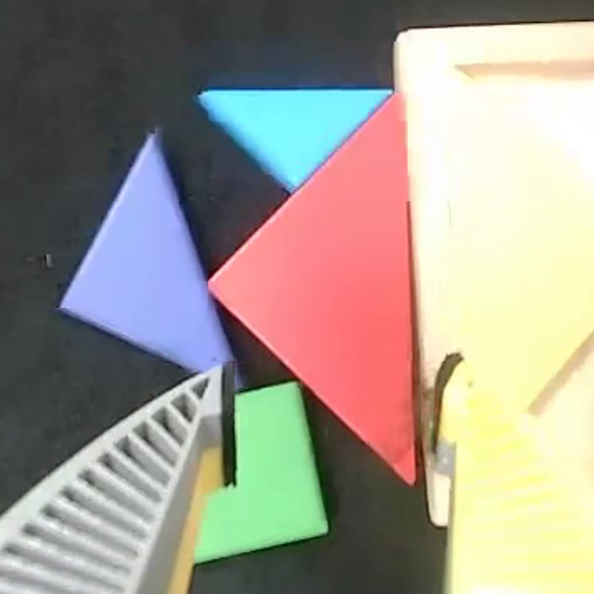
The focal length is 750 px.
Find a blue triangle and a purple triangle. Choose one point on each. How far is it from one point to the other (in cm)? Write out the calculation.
Blue triangle: pixel (290, 130), depth ≈ 18.5 cm
Purple triangle: pixel (138, 285), depth ≈ 17.8 cm
Offset across the image ≈ 5.2 cm
Depth offset = 18.5 - 17.8 = 0.7 cm
Total distance = √(offset across the image² + depth offset²) = √(5.2² + 0.7²) = 5.2 cm
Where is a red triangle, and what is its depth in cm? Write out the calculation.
Pixel: (318, 282)
Edges: (217, 296), (410, 290)
Size in the image = √((410 - 217)² + (296 - 290)²) = 193 px
True size ≈ 4.6 cm
Depth = focal length · true size / size in the image = 750 · 4.6 / 193 = 17.9 cm
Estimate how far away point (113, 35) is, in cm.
19.5
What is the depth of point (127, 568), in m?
0.085
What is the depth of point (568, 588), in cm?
8.3
